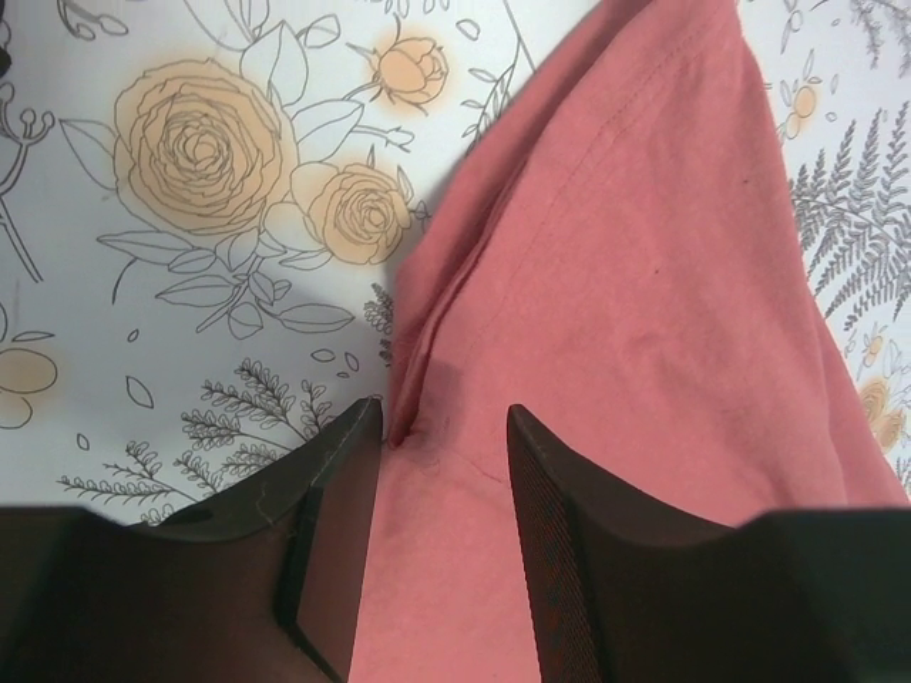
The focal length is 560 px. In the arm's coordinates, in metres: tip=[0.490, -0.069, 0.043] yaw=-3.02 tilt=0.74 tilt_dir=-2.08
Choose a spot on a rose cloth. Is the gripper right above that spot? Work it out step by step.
Rose cloth: pixel (605, 278)
Spot straight below the gripper: (411, 392)
Error right in the picture ≈ 0.074 m
Error up in the picture ≈ 0.027 m
Picture right, in the arm's axes = (cos(yaw), sin(yaw)) = (cos(-3.02), sin(-3.02)) = (-0.993, -0.121)
Picture up, in the arm's axes = (-sin(yaw), cos(yaw)) = (0.121, -0.993)
Move = error right * picture right + error up * picture up = 0.074 * (-0.993, -0.121) + 0.027 * (0.121, -0.993) = (-0.070, -0.036) m
Target = tip + move = (0.490, -0.069) + (-0.070, -0.036) = (0.420, -0.105) m
Distance to move = sqrt((-0.070)^2 + (-0.036)^2) = 0.079 m
Lined up (within 0.02 m)? 0.079 >= 0.02, so no
